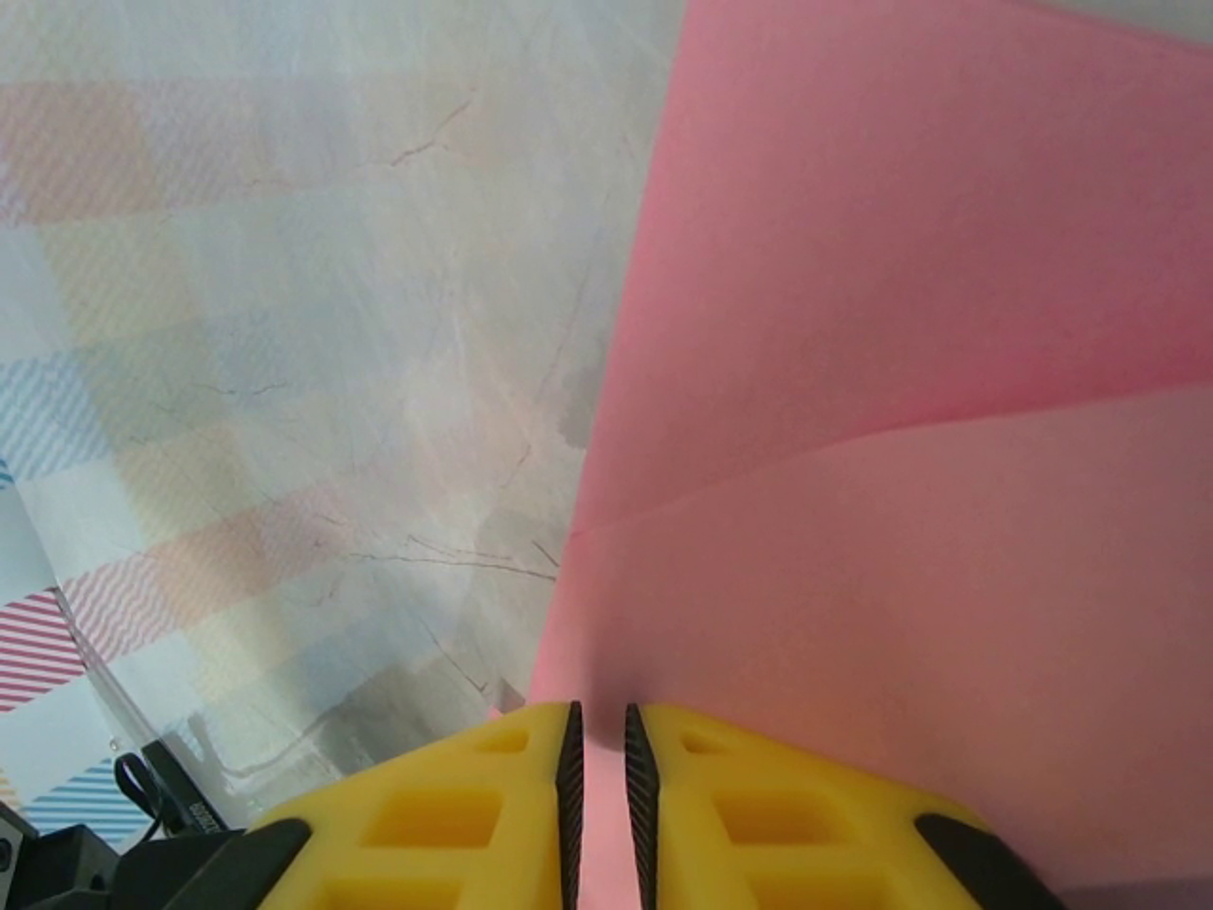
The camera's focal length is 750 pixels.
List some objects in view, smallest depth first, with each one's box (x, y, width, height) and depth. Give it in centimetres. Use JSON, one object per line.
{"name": "pink paper sheet", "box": [531, 0, 682, 887], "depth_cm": 5.7}
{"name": "clear plastic sheet", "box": [0, 0, 682, 825], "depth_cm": 11.5}

